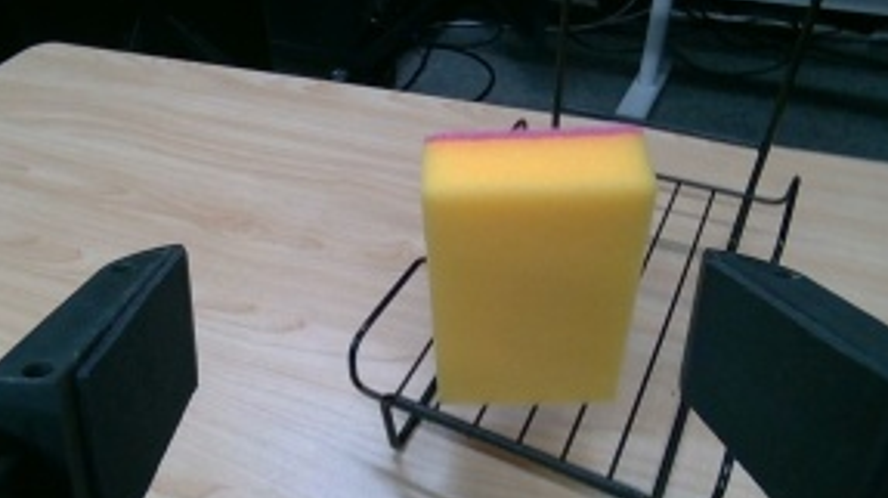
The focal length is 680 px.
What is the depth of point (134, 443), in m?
0.077
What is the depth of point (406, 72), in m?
1.855
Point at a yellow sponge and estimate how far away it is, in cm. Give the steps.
Location: (536, 193)
Edges: (431, 271), (638, 262)
Size in the image = √((638 − 431)² + (271 − 262)²) = 207 px
Physical size ≈ 6.6 cm
Depth = focal length × physical size / size in the image = 680 × 6.6 / 207 = 21.7 cm
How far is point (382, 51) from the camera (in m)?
1.787
